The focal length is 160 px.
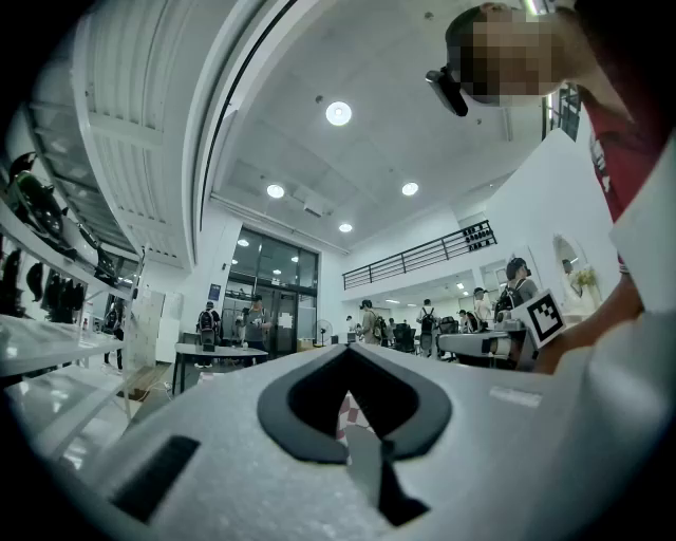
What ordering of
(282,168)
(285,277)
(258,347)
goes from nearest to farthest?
(258,347), (282,168), (285,277)

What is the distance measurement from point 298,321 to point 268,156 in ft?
18.669

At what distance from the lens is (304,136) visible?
3674mm

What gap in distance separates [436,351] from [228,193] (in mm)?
7875

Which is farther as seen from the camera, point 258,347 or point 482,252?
point 482,252

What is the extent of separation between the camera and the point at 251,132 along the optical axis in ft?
10.666

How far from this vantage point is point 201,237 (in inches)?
150.48

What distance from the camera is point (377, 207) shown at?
6043mm

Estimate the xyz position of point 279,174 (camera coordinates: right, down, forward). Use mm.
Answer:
(-2085, -3068, 4698)

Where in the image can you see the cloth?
[343, 413]

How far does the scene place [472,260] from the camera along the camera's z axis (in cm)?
375.4

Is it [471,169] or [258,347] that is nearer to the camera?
[258,347]

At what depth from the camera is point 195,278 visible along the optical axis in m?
3.483

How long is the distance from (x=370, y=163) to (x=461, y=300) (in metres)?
7.404

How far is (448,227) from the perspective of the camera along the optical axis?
4614mm

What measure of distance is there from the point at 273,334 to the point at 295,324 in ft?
2.992

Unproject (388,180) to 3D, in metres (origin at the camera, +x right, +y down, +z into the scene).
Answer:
(1.584, -2.968, 4.966)

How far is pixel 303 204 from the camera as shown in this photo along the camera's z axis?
5.376m
